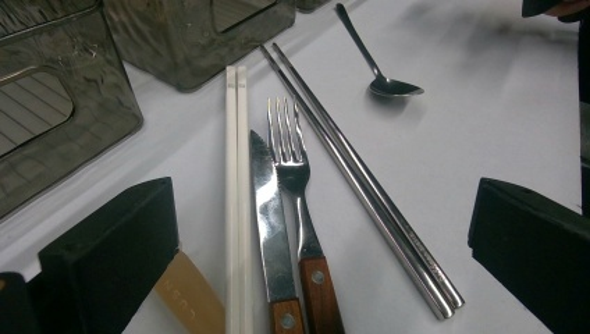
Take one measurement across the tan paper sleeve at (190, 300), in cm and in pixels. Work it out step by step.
Actual size ≈ 1.8 cm
Endpoints: (174, 313), (209, 286)
Apparent size = √((209 − 174)² + (313 − 286)²) = 44 px
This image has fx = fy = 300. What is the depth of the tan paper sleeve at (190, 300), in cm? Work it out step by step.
Depth = focal length × actual size / apparent size = 300 × 1.8 / 44 = 12.3 cm
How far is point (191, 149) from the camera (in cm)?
19.1
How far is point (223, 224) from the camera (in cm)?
16.1
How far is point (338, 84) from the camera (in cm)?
24.8
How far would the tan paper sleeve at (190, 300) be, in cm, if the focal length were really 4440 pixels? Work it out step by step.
Depth = focal length × actual size / apparent size = 4440 × 1.8 / 44 = 181.6 cm
